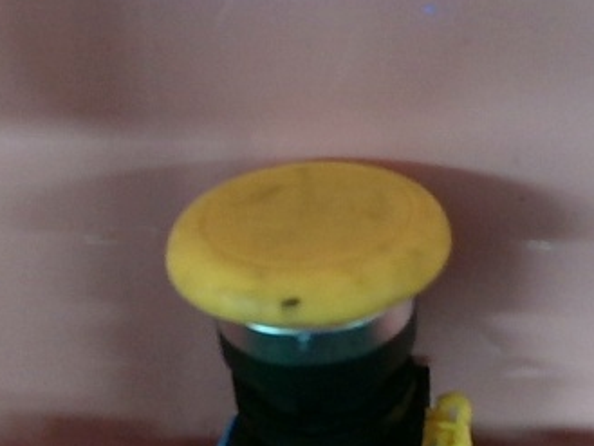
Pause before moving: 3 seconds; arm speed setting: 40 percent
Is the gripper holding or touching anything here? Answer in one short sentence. No gripper fingers can be made out, so I can't tell whether anything is being held.
Q: distance between the spot at <311, 333> and point <372, 372>? Approx. 13 mm.
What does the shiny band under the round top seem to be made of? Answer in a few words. Metal, by the look of it
How far is the spot at <311, 333> from where the picture was taken? Approx. 92 mm.
Give me the depth of point <593, 51>. Approx. 99 mm.
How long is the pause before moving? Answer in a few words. 3 seconds
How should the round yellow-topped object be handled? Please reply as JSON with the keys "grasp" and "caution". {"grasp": "hold it by the dark body below the yellow top", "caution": "avoid pressing or twisting the yellow top, as it may move"}
